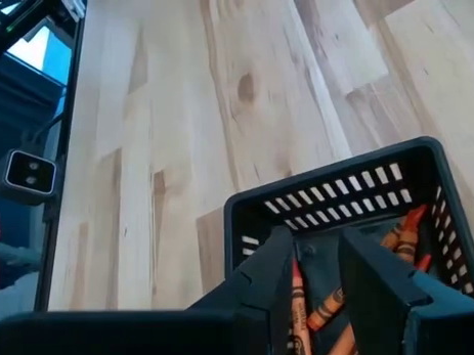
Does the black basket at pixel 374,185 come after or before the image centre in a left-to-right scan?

after

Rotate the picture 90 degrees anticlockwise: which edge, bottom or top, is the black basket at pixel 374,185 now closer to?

top

